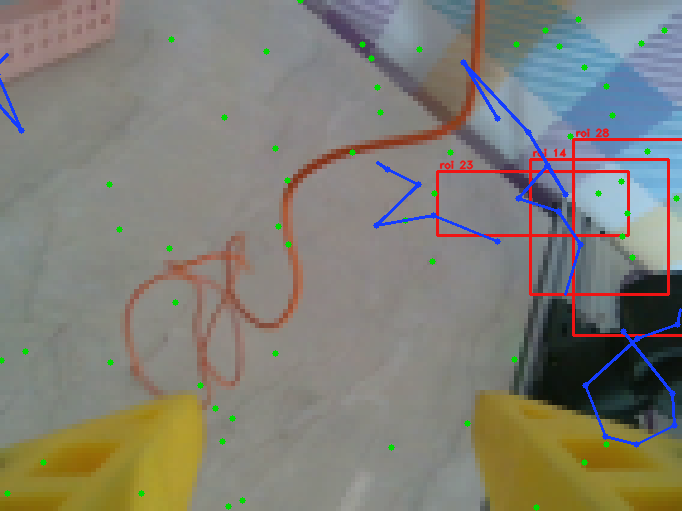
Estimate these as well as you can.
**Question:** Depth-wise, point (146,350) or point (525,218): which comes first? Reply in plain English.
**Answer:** Point (146,350) is closest.

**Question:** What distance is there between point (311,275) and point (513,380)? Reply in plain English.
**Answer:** They're about 0.200 meters apart.

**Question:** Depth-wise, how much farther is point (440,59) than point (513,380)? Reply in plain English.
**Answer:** Point (440,59) is 0.216 meters farther back.

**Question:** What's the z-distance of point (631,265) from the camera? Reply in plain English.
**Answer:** Point (631,265) sits about 0.581 meters away.

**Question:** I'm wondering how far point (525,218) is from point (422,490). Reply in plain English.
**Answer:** I get 0.363 meters.

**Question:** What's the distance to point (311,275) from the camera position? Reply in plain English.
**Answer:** Roughly 0.323 meters from the viewpoint.

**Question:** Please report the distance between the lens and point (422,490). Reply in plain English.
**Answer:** Point (422,490) sits about 0.271 meters away.

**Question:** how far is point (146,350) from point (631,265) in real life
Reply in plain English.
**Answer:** Roughly 0.627 meters in a straight line.

